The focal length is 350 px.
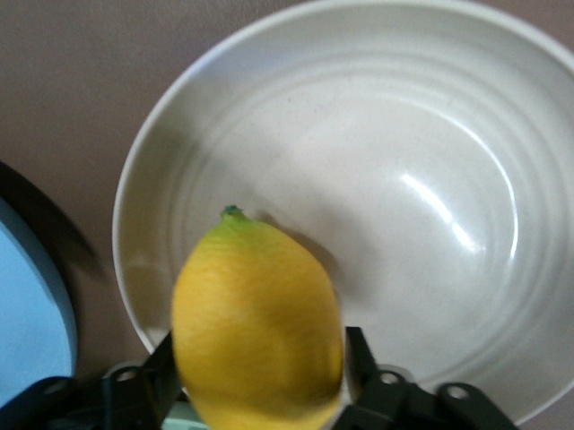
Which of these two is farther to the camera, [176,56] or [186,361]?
[176,56]

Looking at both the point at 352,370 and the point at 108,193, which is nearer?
the point at 352,370

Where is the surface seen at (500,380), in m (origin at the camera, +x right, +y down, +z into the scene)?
(0.097, 0.075, 0.159)

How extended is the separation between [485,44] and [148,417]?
14.4 centimetres

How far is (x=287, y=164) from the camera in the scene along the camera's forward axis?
0.142 meters

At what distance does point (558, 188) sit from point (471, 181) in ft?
0.101

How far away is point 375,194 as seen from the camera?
0.144m

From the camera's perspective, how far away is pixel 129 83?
0.463 ft

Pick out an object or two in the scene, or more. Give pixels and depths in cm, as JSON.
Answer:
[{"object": "lemon", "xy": [257, 327], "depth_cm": 10.9}]

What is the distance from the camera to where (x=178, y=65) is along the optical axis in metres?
0.137

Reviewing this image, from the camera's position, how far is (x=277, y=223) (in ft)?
0.500

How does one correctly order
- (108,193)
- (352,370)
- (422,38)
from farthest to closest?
(108,193) > (352,370) > (422,38)

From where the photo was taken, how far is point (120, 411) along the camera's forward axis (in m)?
0.089

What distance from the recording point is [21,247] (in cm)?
14.2

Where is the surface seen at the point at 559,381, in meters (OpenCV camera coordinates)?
(0.115, 0.069, 0.147)

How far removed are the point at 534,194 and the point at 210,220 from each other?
13.3 centimetres

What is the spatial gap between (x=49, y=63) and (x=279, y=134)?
99 mm

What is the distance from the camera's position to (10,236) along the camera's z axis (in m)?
0.140
